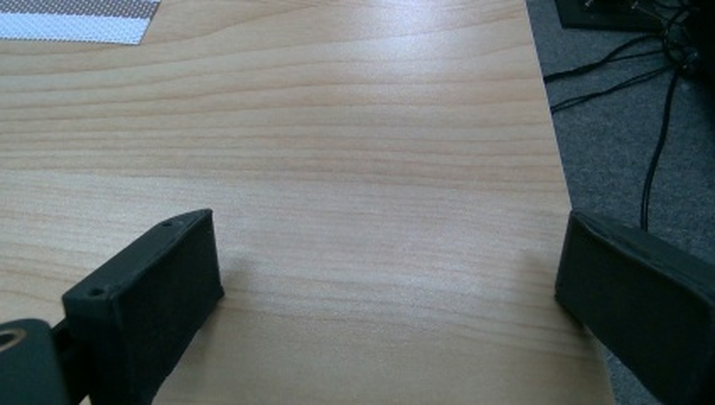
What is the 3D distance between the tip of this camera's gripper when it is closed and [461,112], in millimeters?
49

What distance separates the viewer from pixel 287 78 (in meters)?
0.134

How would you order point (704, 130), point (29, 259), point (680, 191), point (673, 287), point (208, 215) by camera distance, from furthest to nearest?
point (704, 130), point (680, 191), point (29, 259), point (208, 215), point (673, 287)

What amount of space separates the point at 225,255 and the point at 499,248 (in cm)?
7.8

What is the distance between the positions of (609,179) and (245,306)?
1.024 metres

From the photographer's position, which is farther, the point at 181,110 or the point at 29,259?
the point at 181,110

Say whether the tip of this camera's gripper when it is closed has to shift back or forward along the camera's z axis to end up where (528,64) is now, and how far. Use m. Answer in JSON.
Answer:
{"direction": "forward", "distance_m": 0.024}

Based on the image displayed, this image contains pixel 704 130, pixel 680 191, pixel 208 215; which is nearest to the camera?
pixel 208 215

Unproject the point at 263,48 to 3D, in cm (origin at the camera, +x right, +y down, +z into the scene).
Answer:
(-3.6, -5.9, 14.1)

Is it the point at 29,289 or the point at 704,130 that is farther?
the point at 704,130

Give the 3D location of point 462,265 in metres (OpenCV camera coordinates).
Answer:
(0.030, 0.018, 0.102)

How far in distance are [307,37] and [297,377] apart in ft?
0.394

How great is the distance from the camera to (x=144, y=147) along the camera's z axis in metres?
0.120

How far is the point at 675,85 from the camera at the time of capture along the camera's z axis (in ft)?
3.355

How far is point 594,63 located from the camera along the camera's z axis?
106.3 centimetres

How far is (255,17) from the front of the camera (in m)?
0.149

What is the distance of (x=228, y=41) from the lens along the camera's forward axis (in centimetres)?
14.3

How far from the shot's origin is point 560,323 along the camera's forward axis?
0.312 feet

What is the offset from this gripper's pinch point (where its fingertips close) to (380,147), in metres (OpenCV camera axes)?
(-0.001, -0.024, 0.008)

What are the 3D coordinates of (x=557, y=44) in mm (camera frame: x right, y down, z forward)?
(604, -474, 1096)

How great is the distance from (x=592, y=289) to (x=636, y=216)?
0.974 metres

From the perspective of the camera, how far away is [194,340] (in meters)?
0.093

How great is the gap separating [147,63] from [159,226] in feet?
0.306

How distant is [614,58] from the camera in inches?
42.15

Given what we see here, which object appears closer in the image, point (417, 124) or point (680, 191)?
point (417, 124)

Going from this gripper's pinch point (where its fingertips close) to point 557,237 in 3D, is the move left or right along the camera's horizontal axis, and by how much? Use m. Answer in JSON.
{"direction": "right", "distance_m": 0.049}

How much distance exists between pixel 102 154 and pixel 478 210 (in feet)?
0.399
